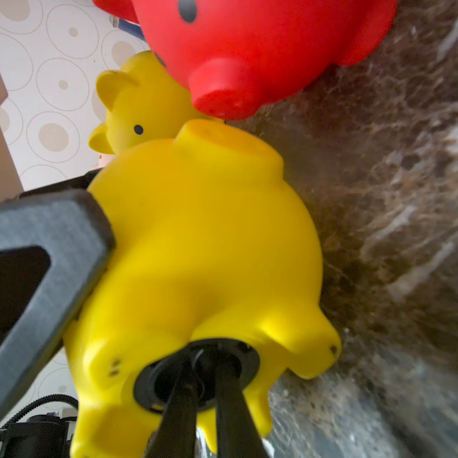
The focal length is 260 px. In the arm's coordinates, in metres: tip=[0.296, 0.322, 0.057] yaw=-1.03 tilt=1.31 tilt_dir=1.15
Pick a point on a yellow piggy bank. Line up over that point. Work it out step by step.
Yellow piggy bank: pixel (214, 271)
Where the gripper would land: (208, 374)
Offset right in the image ≈ 0.033 m
Offset up in the image ≈ 0.026 m
Image right, in the arm's axes = (cos(yaw), sin(yaw)) = (cos(-1.03), sin(-1.03)) = (0.515, -0.857)
Image up, in the arm's axes = (-sin(yaw), cos(yaw)) = (0.857, 0.515)
Move = offset right × image right + offset up × image up = 0.033 × (0.515, -0.857) + 0.026 × (0.857, 0.515) = (0.039, -0.015) m
Target = tip + move = (0.296, 0.322) + (0.039, -0.015) = (0.335, 0.307) m
Length of the move = √(0.039² + (-0.015)²) = 0.042 m
Lined up already (within 0.02 m)? 0.042 ≥ 0.02, so no
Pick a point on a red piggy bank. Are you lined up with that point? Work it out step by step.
Red piggy bank: pixel (245, 51)
Where the gripper would land: (208, 374)
Offset right in the image ≈ 0.051 m
Offset up in the image ≈ 0.097 m
Image right, in the arm's axes = (cos(yaw), sin(yaw)) = (cos(-1.03), sin(-1.03)) = (0.515, -0.857)
Image up, in the arm's axes = (-sin(yaw), cos(yaw)) = (0.857, 0.515)
Move = offset right × image right + offset up × image up = 0.051 × (0.515, -0.857) + 0.097 × (0.857, 0.515) = (0.109, 0.006) m
Target = tip + move = (0.296, 0.322) + (0.109, 0.006) = (0.405, 0.328) m
Length of the move = √(0.109² + 0.006²) = 0.109 m
Lined up (within 0.02 m)? 0.109 ≥ 0.02, so no
